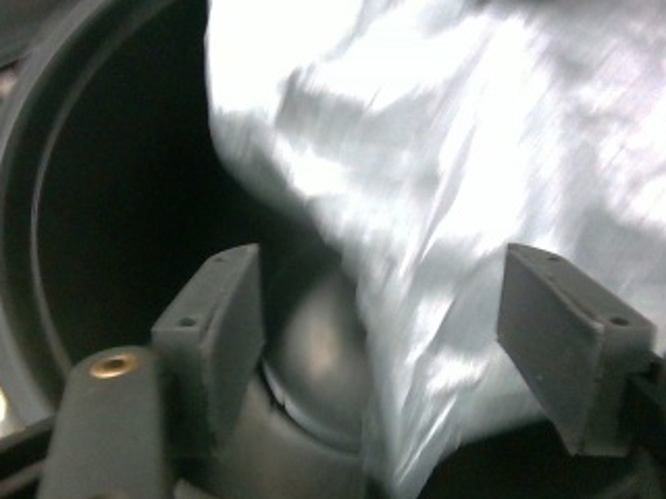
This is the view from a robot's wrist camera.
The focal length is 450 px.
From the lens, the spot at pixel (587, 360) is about 69 mm away.
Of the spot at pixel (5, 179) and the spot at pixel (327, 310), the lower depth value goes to the spot at pixel (5, 179).
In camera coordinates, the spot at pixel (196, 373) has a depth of 69 mm.
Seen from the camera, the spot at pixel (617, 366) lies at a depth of 66 mm.
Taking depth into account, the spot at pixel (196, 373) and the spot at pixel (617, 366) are 63 mm apart.
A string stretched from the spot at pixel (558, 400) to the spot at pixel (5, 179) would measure 172 mm.
